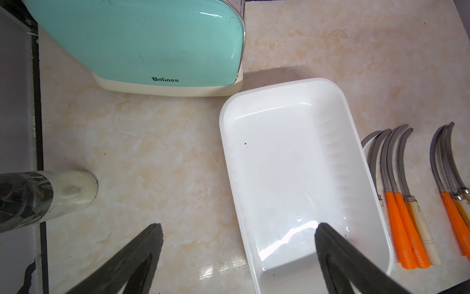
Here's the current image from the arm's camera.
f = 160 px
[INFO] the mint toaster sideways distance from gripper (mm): left by 114
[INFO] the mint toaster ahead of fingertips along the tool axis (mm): 166
